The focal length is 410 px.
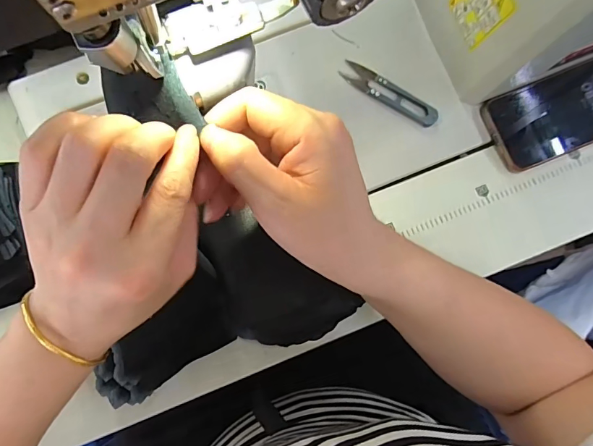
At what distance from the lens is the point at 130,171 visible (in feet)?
0.534

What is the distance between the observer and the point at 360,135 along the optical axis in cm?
41.7

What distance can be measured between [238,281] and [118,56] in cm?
20.5

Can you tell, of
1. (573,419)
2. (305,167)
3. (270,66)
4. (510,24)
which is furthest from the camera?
(270,66)

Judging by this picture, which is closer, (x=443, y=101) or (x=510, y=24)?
(x=510, y=24)

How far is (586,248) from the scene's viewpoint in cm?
65.7

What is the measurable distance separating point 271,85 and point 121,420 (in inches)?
13.34

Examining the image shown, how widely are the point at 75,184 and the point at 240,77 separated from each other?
0.354 ft

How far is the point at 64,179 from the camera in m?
0.161

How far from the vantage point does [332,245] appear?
0.699 feet

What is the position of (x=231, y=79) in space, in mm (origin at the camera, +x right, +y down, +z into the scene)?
(-36, -77, 223)

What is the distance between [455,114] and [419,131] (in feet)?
0.134

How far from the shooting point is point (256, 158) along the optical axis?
199 millimetres

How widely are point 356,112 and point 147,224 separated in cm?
29.2

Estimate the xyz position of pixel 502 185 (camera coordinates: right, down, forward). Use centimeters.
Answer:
(19.3, -3.4, 41.8)

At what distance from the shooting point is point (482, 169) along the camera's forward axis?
0.428 meters

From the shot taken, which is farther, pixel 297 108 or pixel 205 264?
pixel 205 264

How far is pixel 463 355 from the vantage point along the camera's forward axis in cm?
27.6

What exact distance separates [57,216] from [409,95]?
353mm

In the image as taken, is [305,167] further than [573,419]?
No

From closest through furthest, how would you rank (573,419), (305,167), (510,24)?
(305,167) → (573,419) → (510,24)

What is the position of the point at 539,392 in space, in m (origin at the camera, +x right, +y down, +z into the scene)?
(0.160, 0.114, 0.287)

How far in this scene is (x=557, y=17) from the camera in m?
0.312
